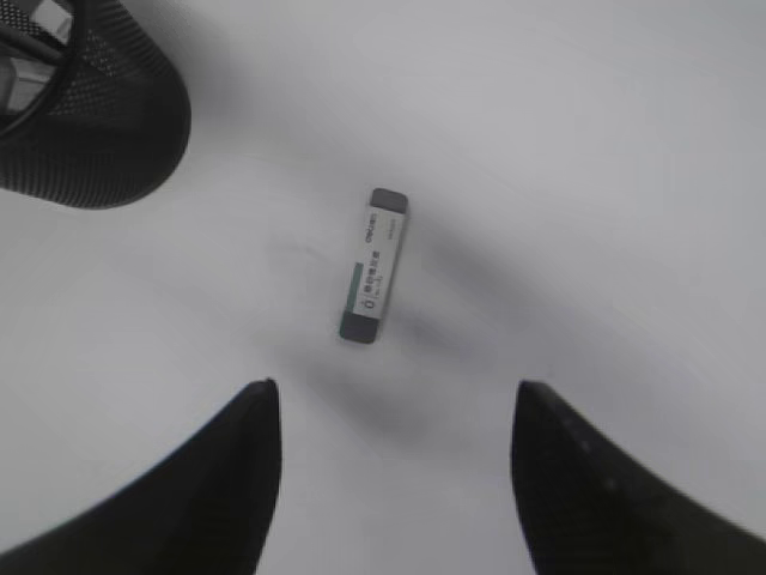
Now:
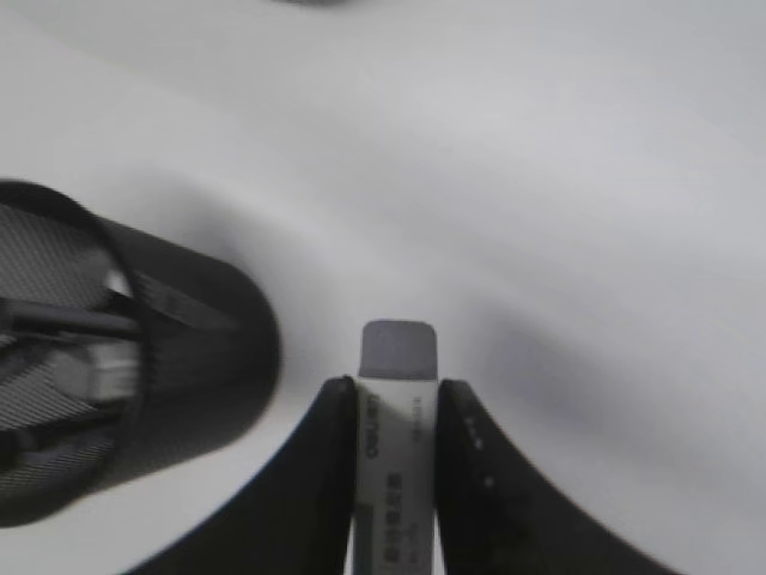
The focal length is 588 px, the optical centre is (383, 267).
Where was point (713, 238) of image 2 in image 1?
[571, 62]
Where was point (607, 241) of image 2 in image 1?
[485, 53]
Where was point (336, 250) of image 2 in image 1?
[237, 29]
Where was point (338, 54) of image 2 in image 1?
out of view
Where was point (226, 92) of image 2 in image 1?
out of view
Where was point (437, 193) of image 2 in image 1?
out of view
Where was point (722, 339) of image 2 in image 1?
[563, 148]
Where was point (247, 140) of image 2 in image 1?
out of view
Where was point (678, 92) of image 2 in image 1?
out of view
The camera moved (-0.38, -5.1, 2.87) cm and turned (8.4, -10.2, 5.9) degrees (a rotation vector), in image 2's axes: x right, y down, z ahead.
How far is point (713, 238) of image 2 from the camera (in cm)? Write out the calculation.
Same point in image 1: (571, 62)
Lens distortion: small
With the camera's turn undone = (571, 62) rotated by (-8.4, 10.2, -5.9) degrees = (664, 120)
Disparity in y = 120 - 238 = -118 px
Pixels from centre = 120 - 267 = -147 px
Depth = (focal length * move down - pixels from centre * move ahead) / disparity = (588 * (-5.1) - (-147) * 2.87) / (-118) = (-2998.8 - (-421.89)) / (-118) = -2576.91 / (-118) = 21.8 cm
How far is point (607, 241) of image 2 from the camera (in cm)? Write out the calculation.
Same point in image 1: (485, 53)
Lens distortion: small
With the camera's turn undone = (485, 53) rotated by (-8.4, 10.2, -5.9) degrees = (572, 125)
Disparity in y = 125 - 241 = -116 px
Pixels from centre = 125 - 267 = -142 px
Depth = (focal length * move down - pixels from centre * move ahead) / disparity = (588 * (-5.1) - (-142) * 2.87) / (-116) = (-2998.8 - (-407.54)) / (-116) = -2591.26 / (-116) = 22.3 cm
